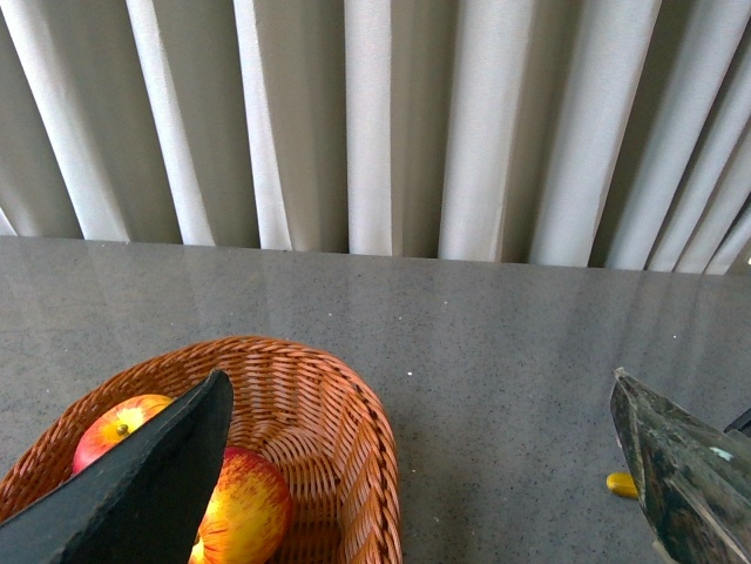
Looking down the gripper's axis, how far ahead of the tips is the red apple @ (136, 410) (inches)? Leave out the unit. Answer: 6.1
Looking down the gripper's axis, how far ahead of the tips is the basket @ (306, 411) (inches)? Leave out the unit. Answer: 8.1
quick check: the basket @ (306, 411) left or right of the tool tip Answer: left
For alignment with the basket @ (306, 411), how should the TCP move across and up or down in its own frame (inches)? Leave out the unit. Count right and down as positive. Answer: (-2.6, 8.3)
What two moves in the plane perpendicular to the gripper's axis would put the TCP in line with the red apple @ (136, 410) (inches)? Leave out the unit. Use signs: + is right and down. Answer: (-6.7, 6.3)
